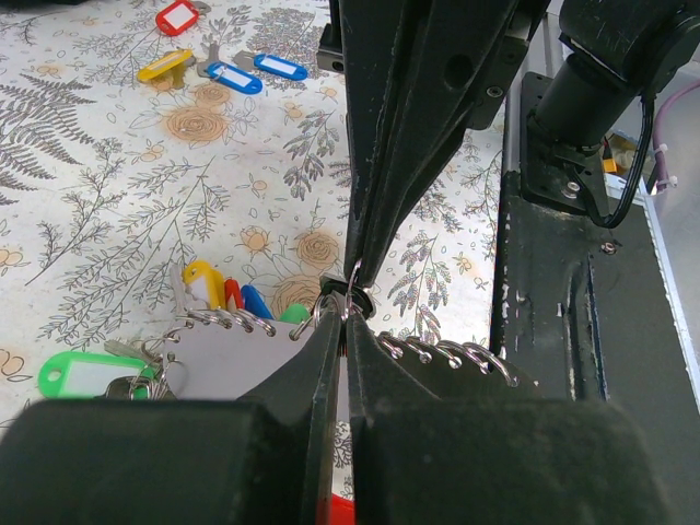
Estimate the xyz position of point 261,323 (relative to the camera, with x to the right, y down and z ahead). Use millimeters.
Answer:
(-35, 21, 164)

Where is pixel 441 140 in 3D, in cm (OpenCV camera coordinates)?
(2.9, -4.1, 13.8)

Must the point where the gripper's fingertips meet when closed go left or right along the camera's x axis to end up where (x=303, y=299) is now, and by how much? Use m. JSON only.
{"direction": "left", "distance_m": 0.024}

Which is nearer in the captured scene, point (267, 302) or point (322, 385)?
point (322, 385)

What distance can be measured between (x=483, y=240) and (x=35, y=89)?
0.335m

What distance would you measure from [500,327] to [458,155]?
0.158m

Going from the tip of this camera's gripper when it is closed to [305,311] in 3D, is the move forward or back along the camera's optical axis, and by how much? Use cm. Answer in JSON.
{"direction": "forward", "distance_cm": 8.5}

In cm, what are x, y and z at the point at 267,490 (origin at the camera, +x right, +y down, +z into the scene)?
(-0.8, 2.1, 4.0)

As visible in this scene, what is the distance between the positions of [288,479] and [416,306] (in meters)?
0.206

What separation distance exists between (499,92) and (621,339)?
18.9 centimetres

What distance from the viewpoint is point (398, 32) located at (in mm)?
115

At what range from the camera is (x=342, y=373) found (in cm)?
13.5

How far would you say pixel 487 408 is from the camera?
3.4 centimetres

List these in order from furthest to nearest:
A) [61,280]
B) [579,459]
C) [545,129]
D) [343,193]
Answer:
[545,129] → [343,193] → [61,280] → [579,459]

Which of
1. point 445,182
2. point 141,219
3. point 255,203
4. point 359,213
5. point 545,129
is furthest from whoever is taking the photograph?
point 545,129

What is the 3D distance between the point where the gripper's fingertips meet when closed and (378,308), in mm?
99

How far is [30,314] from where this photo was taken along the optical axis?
0.206 metres

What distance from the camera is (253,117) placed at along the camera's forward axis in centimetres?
32.7

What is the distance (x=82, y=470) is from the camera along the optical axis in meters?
0.031

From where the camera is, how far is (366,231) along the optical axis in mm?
147

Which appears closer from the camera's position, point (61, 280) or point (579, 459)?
point (579, 459)

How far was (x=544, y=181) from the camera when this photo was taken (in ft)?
1.092

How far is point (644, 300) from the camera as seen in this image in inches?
11.19

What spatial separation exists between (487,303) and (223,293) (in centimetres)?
15.7

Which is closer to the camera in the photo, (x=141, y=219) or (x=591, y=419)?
(x=591, y=419)

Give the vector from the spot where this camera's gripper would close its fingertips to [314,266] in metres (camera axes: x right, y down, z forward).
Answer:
(-0.019, -0.020, 0.106)

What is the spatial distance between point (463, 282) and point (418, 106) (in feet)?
0.539
